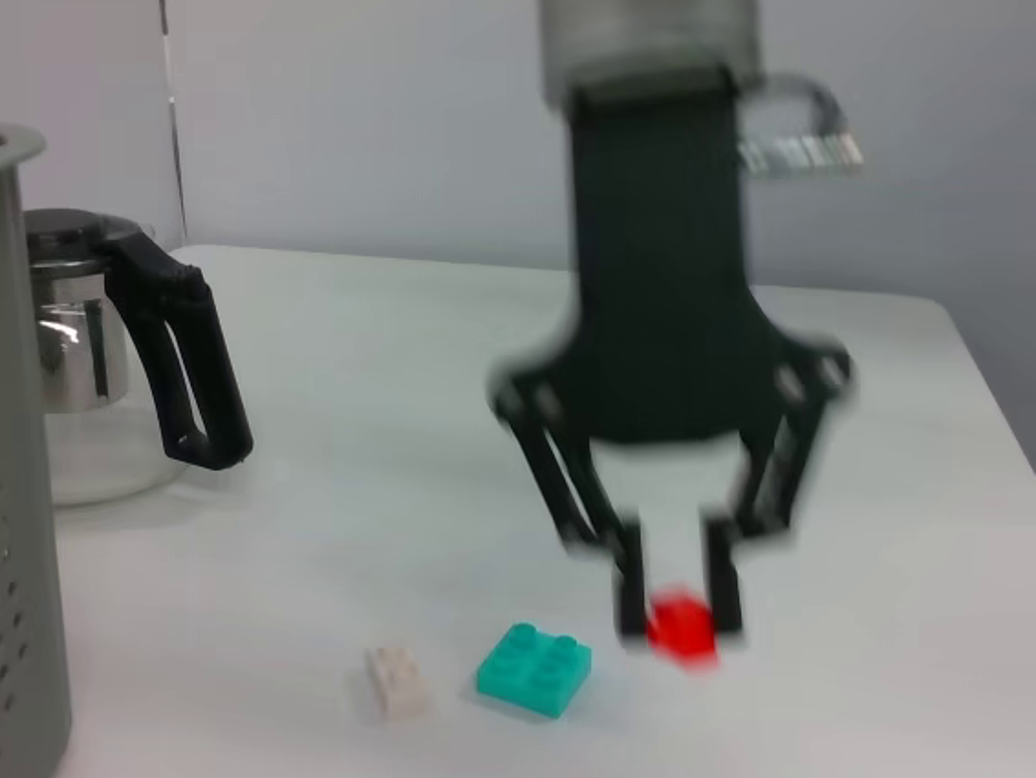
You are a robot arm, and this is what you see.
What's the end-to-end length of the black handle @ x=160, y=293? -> 10.7 centimeters.
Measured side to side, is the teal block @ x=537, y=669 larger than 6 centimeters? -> No.
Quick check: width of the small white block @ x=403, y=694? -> 1.5 centimeters.
